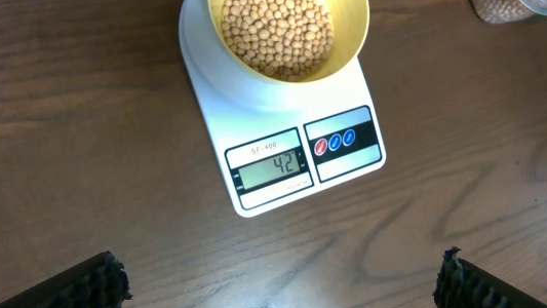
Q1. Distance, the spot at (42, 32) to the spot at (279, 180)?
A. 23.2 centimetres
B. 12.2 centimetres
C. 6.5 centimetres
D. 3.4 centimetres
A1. A

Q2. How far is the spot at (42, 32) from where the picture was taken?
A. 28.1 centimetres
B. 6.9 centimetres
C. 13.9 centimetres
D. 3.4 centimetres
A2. A

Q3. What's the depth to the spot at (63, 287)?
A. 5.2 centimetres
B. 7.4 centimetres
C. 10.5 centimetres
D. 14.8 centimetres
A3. B

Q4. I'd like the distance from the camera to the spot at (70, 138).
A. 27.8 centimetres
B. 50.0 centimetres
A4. A

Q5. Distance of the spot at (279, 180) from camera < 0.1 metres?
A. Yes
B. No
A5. B

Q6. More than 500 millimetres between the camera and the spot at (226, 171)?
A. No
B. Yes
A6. A

